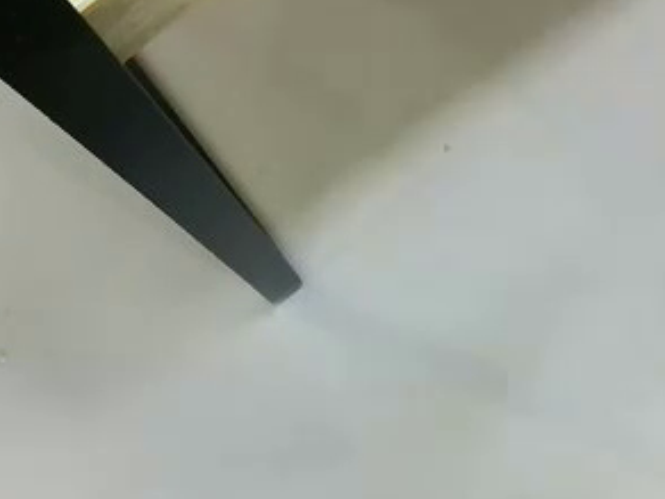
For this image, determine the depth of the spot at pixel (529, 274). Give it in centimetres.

24.1 centimetres

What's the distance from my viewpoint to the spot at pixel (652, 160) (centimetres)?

24.6 centimetres

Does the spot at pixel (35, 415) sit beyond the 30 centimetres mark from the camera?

no

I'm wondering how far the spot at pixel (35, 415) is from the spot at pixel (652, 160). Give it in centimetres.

20.9 centimetres

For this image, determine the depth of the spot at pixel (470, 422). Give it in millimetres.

233 millimetres

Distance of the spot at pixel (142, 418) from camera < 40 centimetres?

yes

